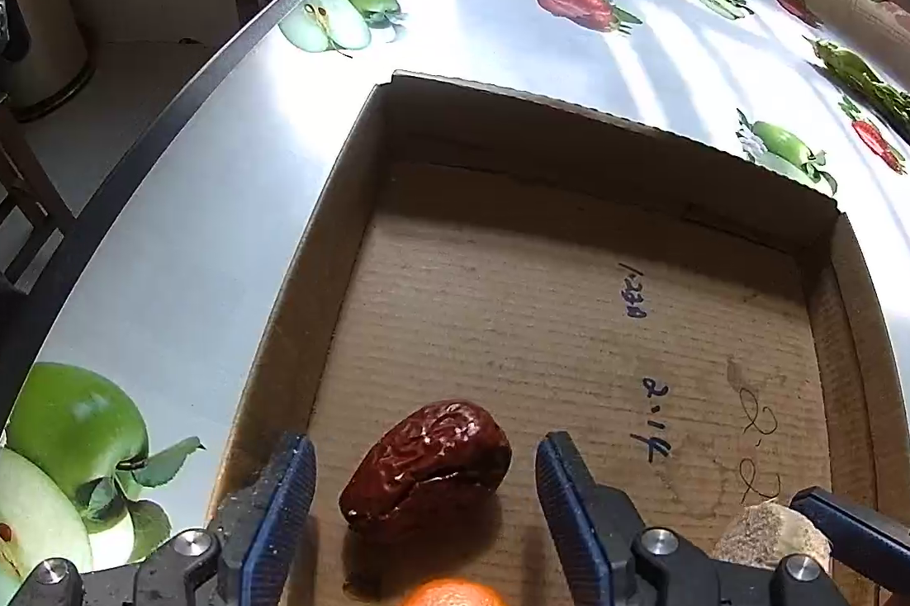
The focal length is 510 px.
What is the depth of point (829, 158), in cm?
24.1
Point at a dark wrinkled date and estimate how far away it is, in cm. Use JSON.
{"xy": [449, 455], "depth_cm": 11.4}
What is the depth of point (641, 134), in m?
0.165
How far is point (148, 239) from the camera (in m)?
0.146
